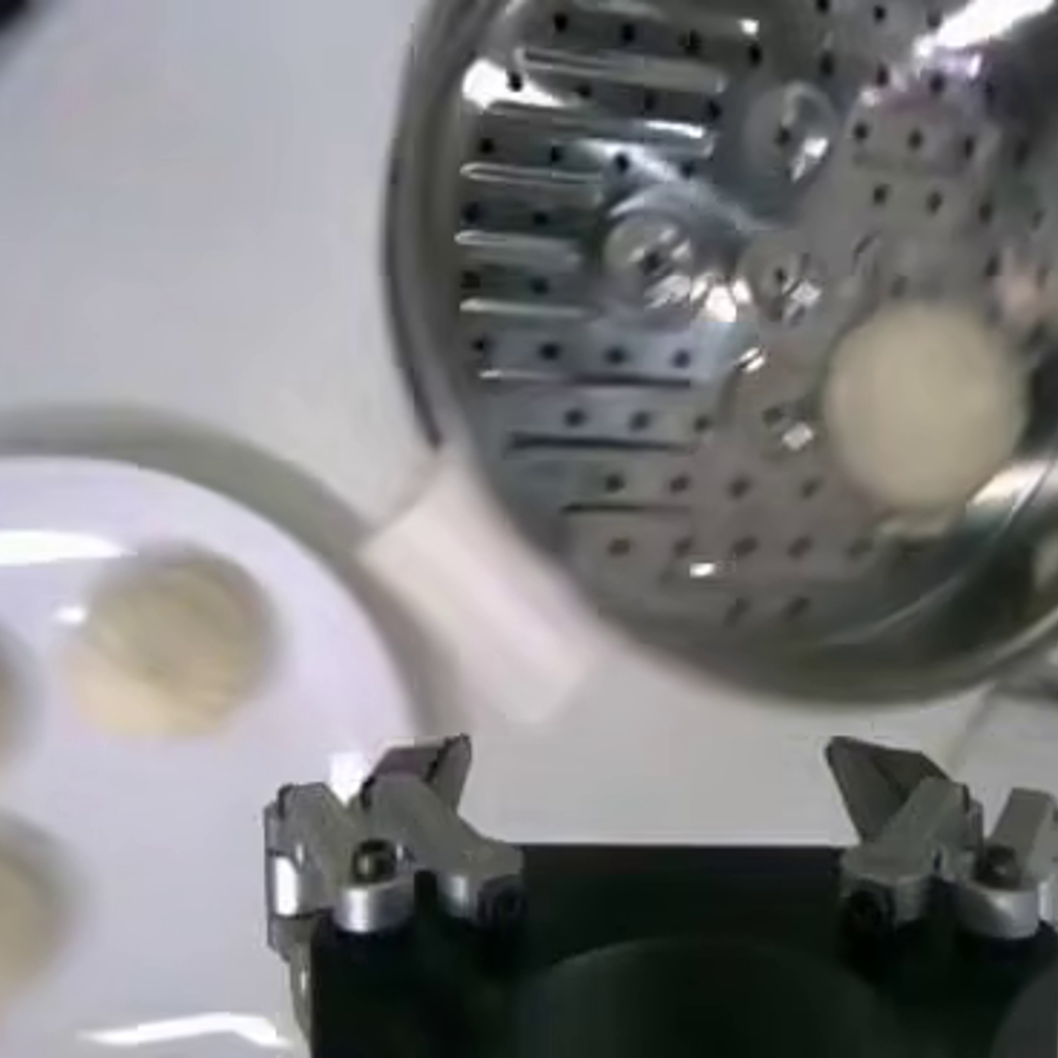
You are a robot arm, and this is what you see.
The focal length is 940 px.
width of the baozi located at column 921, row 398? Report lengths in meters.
0.073m
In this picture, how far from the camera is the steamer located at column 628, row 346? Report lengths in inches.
13.7in
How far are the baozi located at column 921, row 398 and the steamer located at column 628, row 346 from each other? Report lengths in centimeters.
10.9cm
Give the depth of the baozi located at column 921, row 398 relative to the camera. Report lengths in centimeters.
34.4cm
